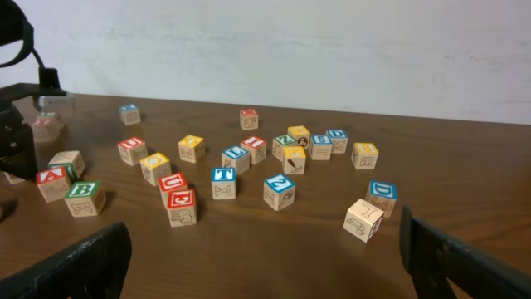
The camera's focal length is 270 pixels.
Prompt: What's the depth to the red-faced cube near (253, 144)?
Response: approximately 41.5cm

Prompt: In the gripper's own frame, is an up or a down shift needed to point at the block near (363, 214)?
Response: down

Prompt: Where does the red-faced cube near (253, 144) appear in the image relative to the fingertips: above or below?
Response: above

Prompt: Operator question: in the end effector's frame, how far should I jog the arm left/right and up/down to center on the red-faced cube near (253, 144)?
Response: left by 1.7cm, down by 9.6cm

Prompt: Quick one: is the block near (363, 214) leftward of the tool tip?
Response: no

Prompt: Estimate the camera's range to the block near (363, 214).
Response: approximately 29.9cm

